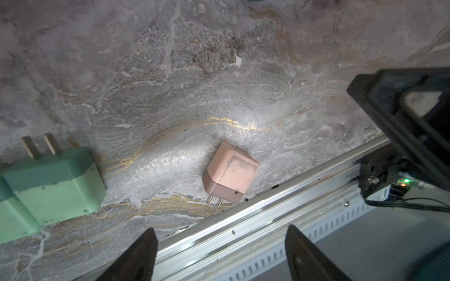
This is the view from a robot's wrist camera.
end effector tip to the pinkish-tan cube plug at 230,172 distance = 5.5cm
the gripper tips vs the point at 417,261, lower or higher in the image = higher
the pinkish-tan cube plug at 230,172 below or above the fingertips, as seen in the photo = above
